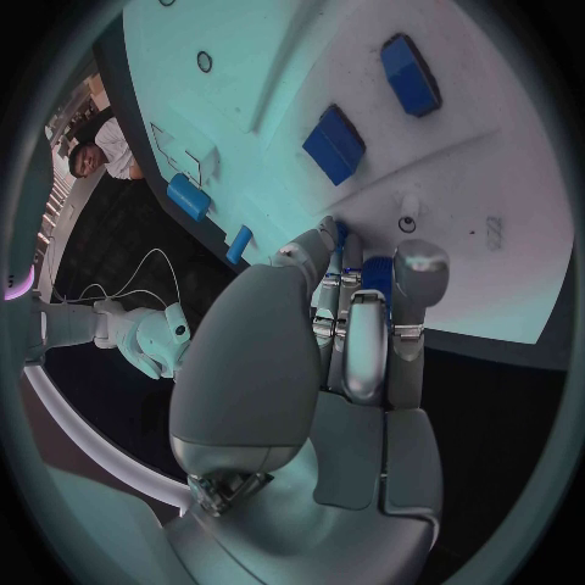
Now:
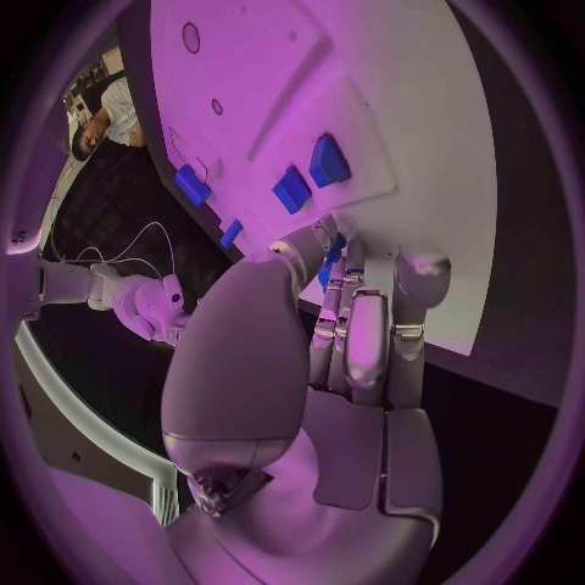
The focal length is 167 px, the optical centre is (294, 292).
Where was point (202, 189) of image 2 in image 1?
[200, 198]
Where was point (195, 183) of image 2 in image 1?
[190, 192]
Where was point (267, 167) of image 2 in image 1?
[285, 127]
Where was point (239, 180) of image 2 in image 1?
[243, 171]
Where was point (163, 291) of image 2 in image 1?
[166, 324]
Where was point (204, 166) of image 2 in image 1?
[195, 159]
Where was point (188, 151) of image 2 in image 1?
[176, 149]
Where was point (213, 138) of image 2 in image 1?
[204, 119]
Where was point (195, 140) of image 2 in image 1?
[182, 131]
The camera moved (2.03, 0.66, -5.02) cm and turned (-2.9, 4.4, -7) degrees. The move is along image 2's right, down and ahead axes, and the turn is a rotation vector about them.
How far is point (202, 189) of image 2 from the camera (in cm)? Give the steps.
In image 1: (200, 198)
Lens distortion: too large to triangulate
Depth by eye ≈ 22.5 cm
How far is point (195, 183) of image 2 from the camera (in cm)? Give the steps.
In image 1: (190, 192)
Lens distortion: too large to triangulate
Depth by eye ≈ 21.6 cm
